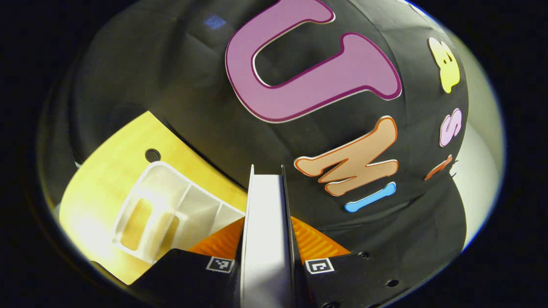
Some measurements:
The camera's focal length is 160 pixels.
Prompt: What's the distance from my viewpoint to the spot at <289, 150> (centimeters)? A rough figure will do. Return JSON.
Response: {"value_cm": 42}

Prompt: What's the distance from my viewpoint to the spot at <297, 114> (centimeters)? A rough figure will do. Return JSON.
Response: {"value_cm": 25}

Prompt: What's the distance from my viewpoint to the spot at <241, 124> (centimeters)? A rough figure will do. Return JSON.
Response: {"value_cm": 38}

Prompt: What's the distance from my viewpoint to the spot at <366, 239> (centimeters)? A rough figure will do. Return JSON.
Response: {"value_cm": 79}

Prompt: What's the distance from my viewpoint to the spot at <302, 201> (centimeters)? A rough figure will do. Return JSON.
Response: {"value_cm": 62}

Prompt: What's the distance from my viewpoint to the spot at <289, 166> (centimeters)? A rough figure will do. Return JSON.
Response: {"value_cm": 46}

